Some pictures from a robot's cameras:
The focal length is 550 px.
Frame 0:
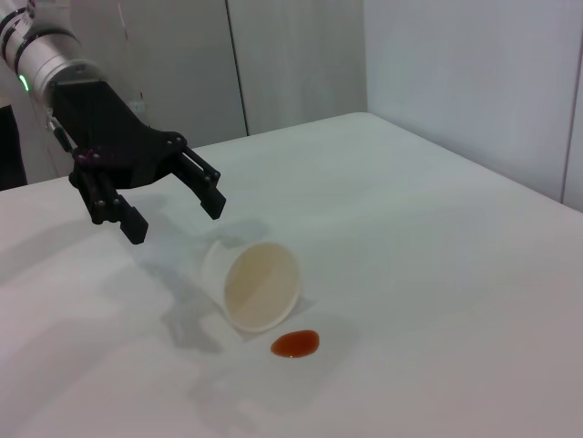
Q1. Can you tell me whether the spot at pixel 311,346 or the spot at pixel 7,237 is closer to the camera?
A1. The spot at pixel 311,346

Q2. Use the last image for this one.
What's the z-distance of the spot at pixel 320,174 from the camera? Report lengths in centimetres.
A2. Approximately 72.8 cm

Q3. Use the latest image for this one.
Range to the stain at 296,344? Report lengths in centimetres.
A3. Approximately 43.3 cm

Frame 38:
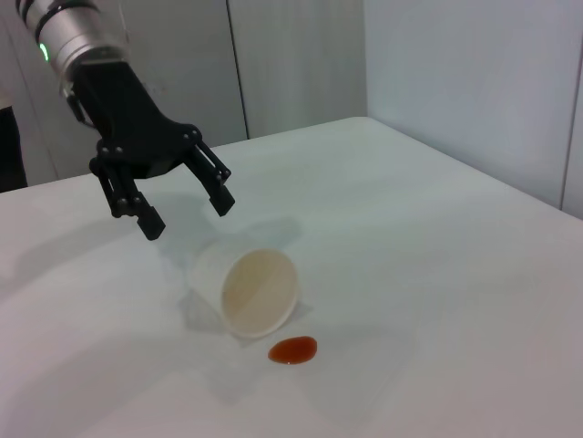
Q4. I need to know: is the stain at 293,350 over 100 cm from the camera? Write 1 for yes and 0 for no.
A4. 0

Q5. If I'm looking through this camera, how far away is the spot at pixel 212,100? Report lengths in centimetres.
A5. Approximately 157.4 cm

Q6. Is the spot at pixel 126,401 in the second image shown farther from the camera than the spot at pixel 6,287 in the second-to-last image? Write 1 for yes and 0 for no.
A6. 0

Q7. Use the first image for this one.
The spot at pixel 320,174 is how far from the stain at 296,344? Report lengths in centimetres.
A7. Approximately 33.6 cm

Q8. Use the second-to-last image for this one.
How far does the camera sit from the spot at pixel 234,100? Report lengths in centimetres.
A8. Approximately 157.9 cm

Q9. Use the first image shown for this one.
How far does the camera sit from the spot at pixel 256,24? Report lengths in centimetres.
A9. Approximately 137.9 cm

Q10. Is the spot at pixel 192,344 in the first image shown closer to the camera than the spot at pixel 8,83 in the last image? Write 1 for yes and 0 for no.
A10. 1

